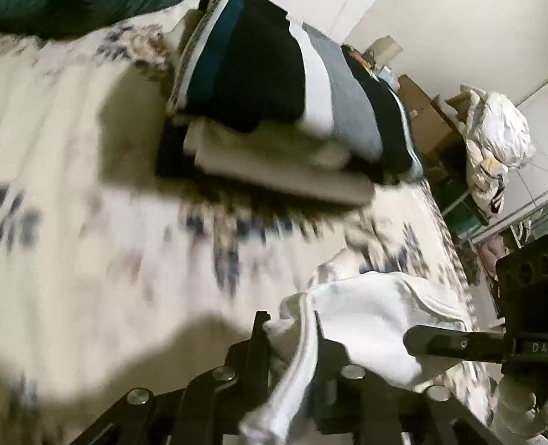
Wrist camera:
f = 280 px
[request] What distance separates the surface at (54, 311) from the camera (millimeters)?
[reply] approximately 161mm
[request] Which is farther from the spot the photo was taken from, the surface at (110, 367) or the surface at (231, 417)?
[reply] the surface at (110, 367)
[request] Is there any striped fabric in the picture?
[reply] Yes, there is.
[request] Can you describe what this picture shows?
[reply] A black gripper is at a crumpled white cloth on a cream patterned bed cover, with a pile of folded bedding behind it and some clutter off to the right.
[request] Measure the straight-line distance from the surface at (162, 241) to the surface at (352, 94). Measure in millimeters.
[reply] approximately 260mm
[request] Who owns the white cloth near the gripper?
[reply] The photo can't tell me who owns that cloth.
[request] Of the two, the surface at (92, 375) and the floral bedspread at (51, 209), which one is farther back?
[reply] the floral bedspread at (51, 209)
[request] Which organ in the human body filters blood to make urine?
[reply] The kidney
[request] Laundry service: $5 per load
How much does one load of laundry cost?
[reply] One load costs $5.
